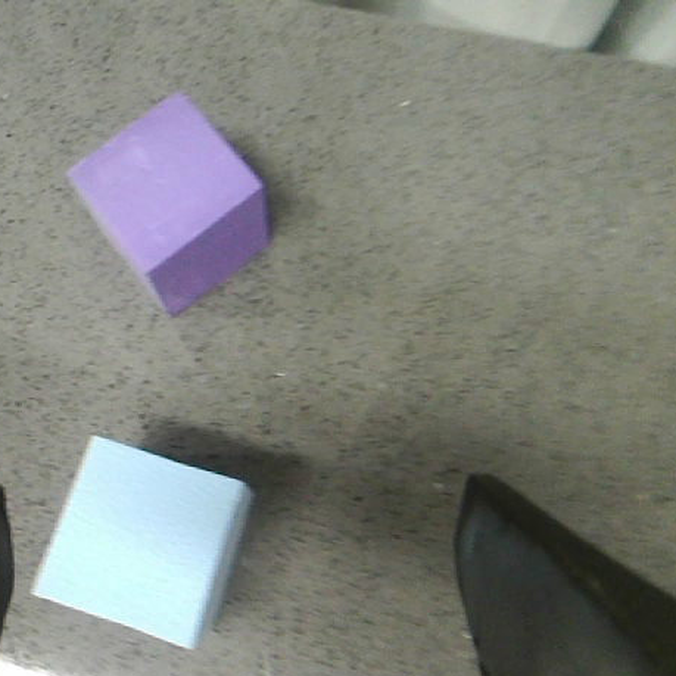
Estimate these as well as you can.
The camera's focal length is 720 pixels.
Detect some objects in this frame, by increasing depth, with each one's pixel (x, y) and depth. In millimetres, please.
- light blue cube: [146, 542]; 257 mm
- purple cube: [170, 193]; 296 mm

